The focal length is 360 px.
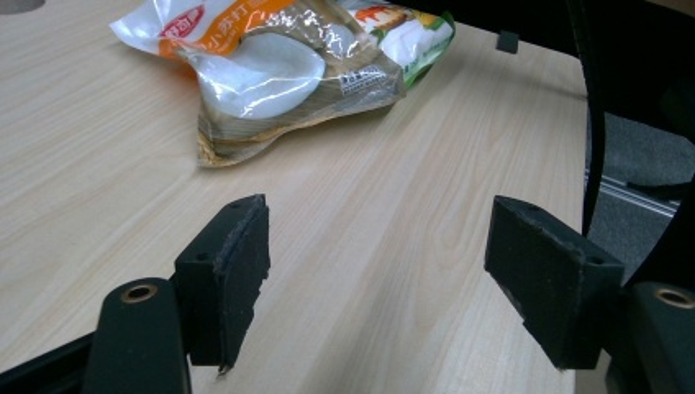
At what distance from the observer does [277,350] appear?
6.01 inches

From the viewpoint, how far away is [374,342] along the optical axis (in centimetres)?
15.9

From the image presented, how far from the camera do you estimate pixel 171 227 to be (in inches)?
7.45

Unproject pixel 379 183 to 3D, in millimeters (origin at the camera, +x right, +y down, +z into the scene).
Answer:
(21, -8, 224)

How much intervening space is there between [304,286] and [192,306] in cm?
10.8

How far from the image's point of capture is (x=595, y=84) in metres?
0.291

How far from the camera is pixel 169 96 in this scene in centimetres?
26.3

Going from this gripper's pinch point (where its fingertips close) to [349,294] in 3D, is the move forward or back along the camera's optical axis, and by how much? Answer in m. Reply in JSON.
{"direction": "forward", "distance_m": 0.060}

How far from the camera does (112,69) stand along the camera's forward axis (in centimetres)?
27.8

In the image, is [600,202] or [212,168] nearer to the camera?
[212,168]

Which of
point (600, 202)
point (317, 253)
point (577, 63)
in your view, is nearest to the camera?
point (317, 253)

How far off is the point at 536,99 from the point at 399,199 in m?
0.184

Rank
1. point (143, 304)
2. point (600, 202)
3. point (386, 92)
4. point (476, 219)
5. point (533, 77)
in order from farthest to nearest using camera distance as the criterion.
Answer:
point (600, 202), point (533, 77), point (386, 92), point (476, 219), point (143, 304)

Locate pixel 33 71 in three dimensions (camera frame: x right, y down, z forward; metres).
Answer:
(-0.237, -0.095, 0.268)

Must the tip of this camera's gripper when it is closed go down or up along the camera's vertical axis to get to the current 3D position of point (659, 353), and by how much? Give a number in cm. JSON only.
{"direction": "down", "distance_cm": 1.7}

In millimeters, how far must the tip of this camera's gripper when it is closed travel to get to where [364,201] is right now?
101

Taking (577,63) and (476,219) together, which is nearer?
(476,219)

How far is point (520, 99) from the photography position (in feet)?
1.003

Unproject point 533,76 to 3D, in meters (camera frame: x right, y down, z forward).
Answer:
(0.179, -0.114, 0.336)

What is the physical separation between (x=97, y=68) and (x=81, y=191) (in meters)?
0.135

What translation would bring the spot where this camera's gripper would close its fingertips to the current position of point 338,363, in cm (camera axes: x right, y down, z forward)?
(-1.4, 6.5, 3.9)

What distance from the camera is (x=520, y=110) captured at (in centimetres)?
29.4

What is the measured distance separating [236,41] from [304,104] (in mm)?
86

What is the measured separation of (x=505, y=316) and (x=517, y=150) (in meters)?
0.135

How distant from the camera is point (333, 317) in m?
0.165

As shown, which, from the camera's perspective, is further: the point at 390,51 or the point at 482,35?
the point at 482,35

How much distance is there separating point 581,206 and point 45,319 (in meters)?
0.296
